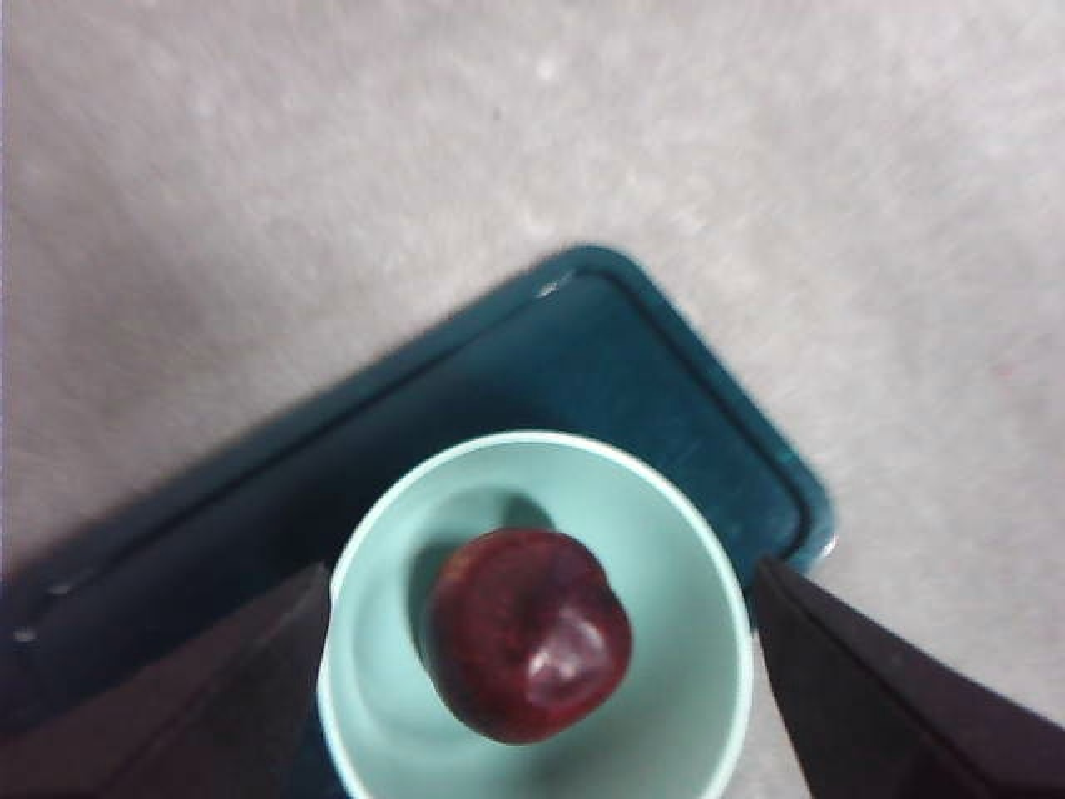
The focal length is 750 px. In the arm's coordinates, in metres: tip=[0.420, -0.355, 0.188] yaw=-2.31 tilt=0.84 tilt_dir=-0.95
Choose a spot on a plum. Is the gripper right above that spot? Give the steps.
Plum: at (528, 633)
Spot straight below the gripper: (470, 663)
Offset right in the image ≈ 0.015 m
Offset up in the image ≈ 0.007 m
Image right, in the arm's axes = (cos(yaw), sin(yaw)) = (cos(-2.31), sin(-2.31)) = (-0.674, -0.739)
Image up, in the arm's axes = (-sin(yaw), cos(yaw)) = (0.739, -0.674)
Move = offset right × image right + offset up × image up = 0.015 × (-0.674, -0.739) + 0.007 × (0.739, -0.674) = (-0.005, -0.016) m
Target = tip + move = (0.420, -0.355) + (-0.005, -0.016) = (0.415, -0.371) m
Length of the move = √((-0.005)² + (-0.016)²) = 0.017 m
Lined up (within 0.02 m)? 0.017 < 0.02, so yes
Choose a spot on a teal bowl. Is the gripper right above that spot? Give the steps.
Teal bowl: at (699, 668)
Spot straight below the gripper: (470, 663)
Offset right in the image ≈ 0.072 m
Offset up in the image ≈ 0.001 m
Image right, in the arm's axes = (cos(yaw), sin(yaw)) = (cos(-2.31), sin(-2.31)) = (-0.674, -0.739)
Image up, in the arm's axes = (-sin(yaw), cos(yaw)) = (0.739, -0.674)
Move = offset right × image right + offset up × image up = 0.072 × (-0.674, -0.739) + 0.001 × (0.739, -0.674) = (-0.048, -0.054) m
Target = tip + move = (0.420, -0.355) + (-0.048, -0.054) = (0.372, -0.409) m
Length of the move = √((-0.048)² + (-0.054)²) = 0.072 m
Lined up (within 0.02 m)? 0.072 ≥ 0.02, so no
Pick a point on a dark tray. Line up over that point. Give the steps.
Dark tray: at (633, 368)
Spot straight below the gripper: (470, 663)
Offset right in the image ≈ 0.068 m
Offset up in the image ≈ 0.121 m
Image right, in the arm's axes = (cos(yaw), sin(yaw)) = (cos(-2.31), sin(-2.31)) = (-0.674, -0.739)
Image up, in the arm's axes = (-sin(yaw), cos(yaw)) = (0.739, -0.674)
Move = offset right × image right + offset up × image up = 0.068 × (-0.674, -0.739) + 0.121 × (0.739, -0.674) = (0.044, -0.132) m
Target = tip + move = (0.420, -0.355) + (0.044, -0.132) = (0.464, -0.487) m
Length of the move = √(0.044² + (-0.132)²) = 0.139 m
Lined up to begin with (within 0.02 m)? 0.139 ≥ 0.02, so no
